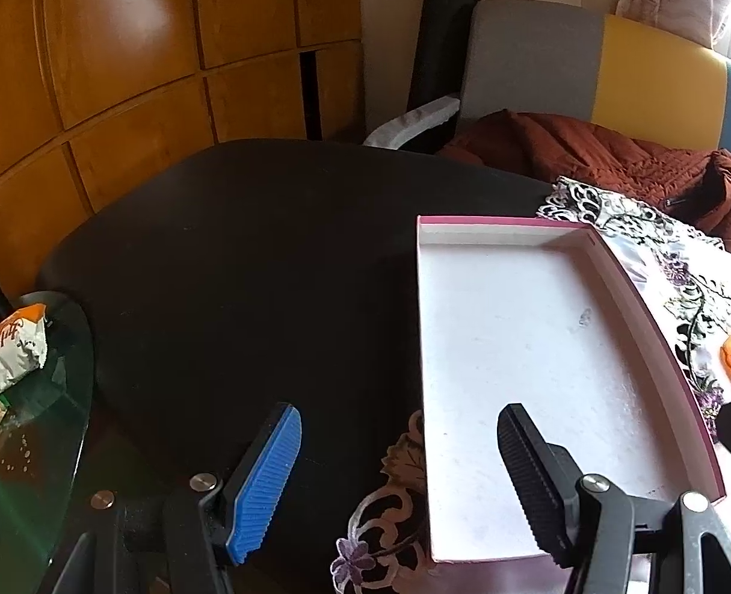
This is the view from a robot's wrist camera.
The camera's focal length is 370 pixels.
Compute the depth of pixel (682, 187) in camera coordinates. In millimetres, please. around 524 mm
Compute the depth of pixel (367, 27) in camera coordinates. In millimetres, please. around 1194 mm
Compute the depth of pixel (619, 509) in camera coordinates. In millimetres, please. around 55 mm
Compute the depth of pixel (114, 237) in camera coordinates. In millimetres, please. around 479 mm
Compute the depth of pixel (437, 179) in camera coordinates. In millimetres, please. around 498 mm
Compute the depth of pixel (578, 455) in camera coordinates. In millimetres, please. around 190 mm
